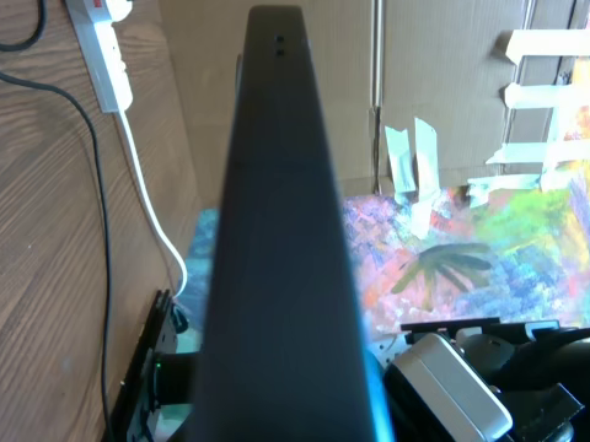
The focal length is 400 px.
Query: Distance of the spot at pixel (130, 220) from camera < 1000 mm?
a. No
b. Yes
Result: b
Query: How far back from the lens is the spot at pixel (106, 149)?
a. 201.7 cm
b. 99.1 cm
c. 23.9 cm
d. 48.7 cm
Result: d
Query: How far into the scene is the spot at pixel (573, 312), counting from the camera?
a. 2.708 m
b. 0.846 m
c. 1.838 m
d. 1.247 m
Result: d
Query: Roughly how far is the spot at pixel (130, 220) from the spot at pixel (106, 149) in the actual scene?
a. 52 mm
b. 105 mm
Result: b
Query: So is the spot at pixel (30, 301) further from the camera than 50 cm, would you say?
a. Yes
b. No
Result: b
